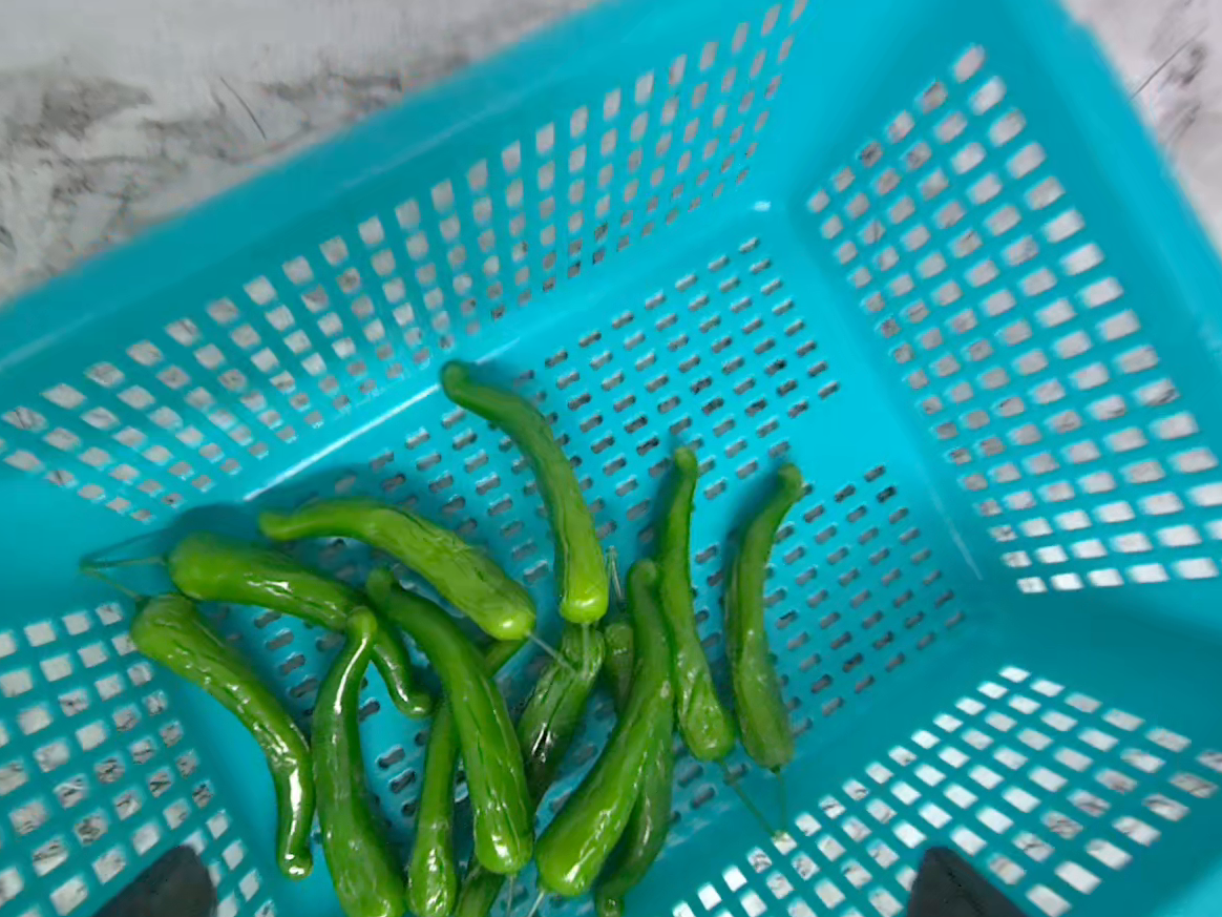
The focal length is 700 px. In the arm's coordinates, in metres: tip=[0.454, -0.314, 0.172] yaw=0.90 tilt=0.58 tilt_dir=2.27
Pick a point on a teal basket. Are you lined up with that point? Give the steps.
Teal basket: pixel (796, 219)
Where the gripper would land: (484, 691)
Error right in the picture ≈ 0.127 m
Error up in the picture ≈ 0.166 m
Picture right, in the arm's axes = (cos(yaw), sin(yaw)) = (cos(0.90), sin(0.90)) = (0.622, 0.783)
Picture up, in the arm's axes = (-sin(yaw), cos(yaw)) = (-0.783, 0.622)
Move = error right × picture right + error up × picture up = 0.127 × (0.622, 0.783) + 0.166 × (-0.783, 0.622) = (-0.051, 0.203) m
Goal = tip + move = (0.454, -0.314) + (-0.051, 0.203) = (0.403, -0.111) m
Distance to move = √((-0.051)² + 0.203²) = 0.209 m
Lined up (within 0.02 m)? 0.209 ≥ 0.02, so no
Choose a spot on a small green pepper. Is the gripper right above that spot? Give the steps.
Small green pepper: pixel (446, 560)
Where the gripper would land: (484, 691)
Error right in the picture ≈ -0.012 m
Error up in the picture ≈ 0.039 m
Picture right, in the arm's axes = (cos(yaw), sin(yaw)) = (cos(0.90), sin(0.90)) = (0.622, 0.783)
Picture up, in the arm's axes = (-sin(yaw), cos(yaw)) = (-0.783, 0.622)
Move = error right × picture right + error up × picture up = -0.012 × (0.622, 0.783) + 0.039 × (-0.783, 0.622) = (-0.038, 0.015) m
Goal = tip + move = (0.454, -0.314) + (-0.038, 0.015) = (0.416, -0.299) m
Distance to move = √((-0.038)² + 0.015²) = 0.041 m
Lined up (within 0.02 m)? 0.041 ≥ 0.02, so no
